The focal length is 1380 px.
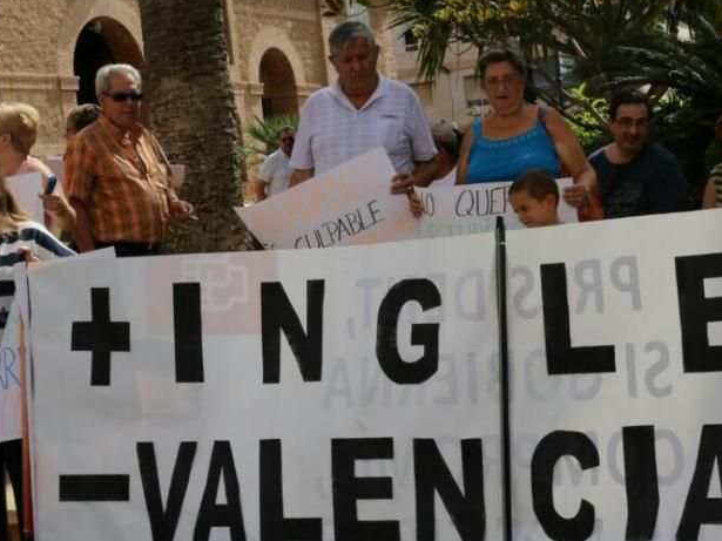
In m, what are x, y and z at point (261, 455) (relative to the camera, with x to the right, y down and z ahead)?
(-0.34, 0.62, 4.65)

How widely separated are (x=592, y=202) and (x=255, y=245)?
393 cm

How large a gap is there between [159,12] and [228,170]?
1004 millimetres

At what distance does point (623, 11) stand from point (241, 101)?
14.4 meters

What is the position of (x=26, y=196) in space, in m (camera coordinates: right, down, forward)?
(-1.64, -0.36, 6.88)

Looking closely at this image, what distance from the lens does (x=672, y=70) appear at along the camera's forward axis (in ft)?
32.2

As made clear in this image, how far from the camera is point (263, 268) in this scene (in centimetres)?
473

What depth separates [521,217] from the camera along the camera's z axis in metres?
5.12

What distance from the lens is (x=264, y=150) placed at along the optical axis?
23853mm

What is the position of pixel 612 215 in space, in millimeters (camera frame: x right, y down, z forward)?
(1171, -258, 6369)

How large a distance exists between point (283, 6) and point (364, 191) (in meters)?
23.5

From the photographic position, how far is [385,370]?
448cm

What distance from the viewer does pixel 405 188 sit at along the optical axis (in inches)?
227

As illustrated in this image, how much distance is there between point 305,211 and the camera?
5.92 m

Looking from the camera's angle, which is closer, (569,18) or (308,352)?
(308,352)

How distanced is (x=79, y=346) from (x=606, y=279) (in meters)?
1.93

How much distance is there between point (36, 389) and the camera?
4.96m

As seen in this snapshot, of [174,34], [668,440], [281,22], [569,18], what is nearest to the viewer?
[668,440]

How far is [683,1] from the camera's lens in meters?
13.0

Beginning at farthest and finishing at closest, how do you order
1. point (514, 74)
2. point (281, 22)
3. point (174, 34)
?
point (281, 22)
point (174, 34)
point (514, 74)

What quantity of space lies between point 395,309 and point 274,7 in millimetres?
24638

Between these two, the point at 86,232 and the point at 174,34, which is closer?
the point at 86,232

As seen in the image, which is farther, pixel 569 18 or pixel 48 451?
pixel 569 18
